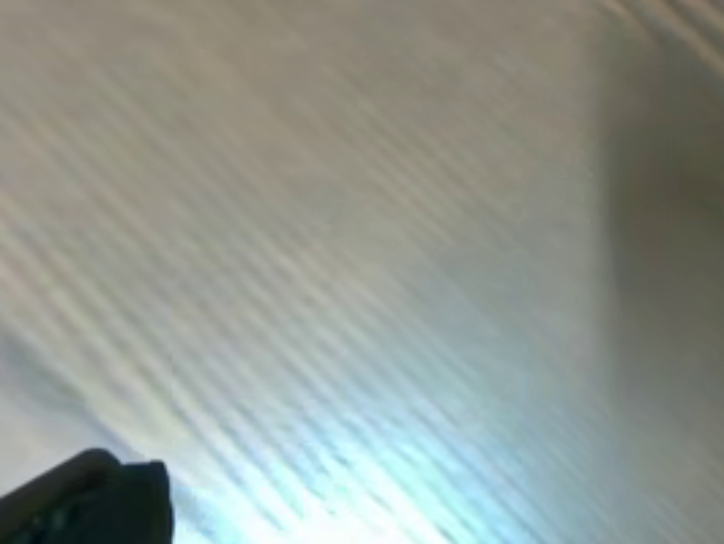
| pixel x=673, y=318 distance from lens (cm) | 24.3 |
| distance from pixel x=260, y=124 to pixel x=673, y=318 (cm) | 13.7 |
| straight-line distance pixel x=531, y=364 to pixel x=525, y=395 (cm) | 0.9 |
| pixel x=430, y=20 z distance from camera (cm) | 26.9 |
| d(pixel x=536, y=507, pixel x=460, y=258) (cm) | 7.3 |
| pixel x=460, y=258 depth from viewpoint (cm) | 26.0 |
